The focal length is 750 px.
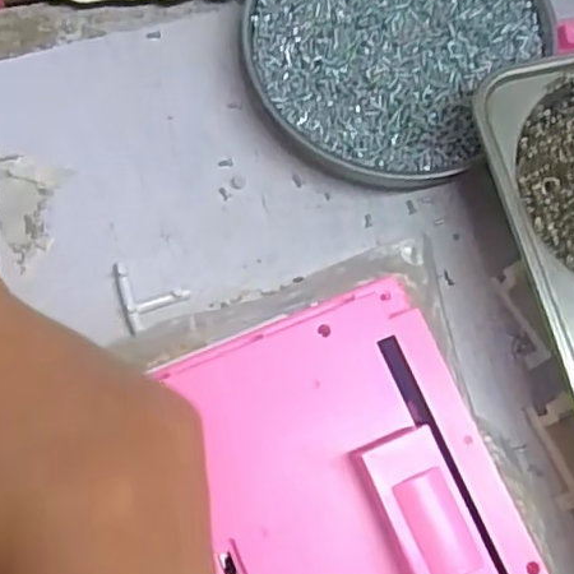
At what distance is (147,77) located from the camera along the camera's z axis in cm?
34.8

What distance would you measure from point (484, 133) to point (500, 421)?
119 mm

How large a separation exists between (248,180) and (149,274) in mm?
62

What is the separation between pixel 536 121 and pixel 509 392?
0.369ft

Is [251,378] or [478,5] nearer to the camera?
[251,378]

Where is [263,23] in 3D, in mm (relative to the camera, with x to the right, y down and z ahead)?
(-11, -121, 341)

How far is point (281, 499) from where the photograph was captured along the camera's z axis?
0.248 metres

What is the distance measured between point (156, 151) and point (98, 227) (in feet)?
0.145

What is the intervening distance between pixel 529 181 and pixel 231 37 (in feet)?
0.500

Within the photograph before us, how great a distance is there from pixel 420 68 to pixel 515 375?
0.475ft

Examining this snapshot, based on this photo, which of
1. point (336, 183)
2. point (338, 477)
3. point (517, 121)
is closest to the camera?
point (338, 477)

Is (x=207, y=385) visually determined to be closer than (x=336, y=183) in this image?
Yes

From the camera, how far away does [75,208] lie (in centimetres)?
33.0

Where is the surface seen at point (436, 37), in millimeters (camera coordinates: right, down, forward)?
(70, -117, 353)

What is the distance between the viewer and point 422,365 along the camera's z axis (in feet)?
0.874

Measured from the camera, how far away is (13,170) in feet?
1.085

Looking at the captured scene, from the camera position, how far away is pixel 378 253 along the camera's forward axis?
0.980ft

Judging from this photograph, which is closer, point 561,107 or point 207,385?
point 207,385

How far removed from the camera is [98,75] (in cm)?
34.7

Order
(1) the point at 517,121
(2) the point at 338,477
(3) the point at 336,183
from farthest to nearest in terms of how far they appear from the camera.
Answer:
(3) the point at 336,183 > (1) the point at 517,121 > (2) the point at 338,477

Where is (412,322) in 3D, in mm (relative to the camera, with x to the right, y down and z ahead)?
(44, 12, 268)

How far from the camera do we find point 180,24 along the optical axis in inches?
14.01

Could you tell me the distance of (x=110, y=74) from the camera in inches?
13.71
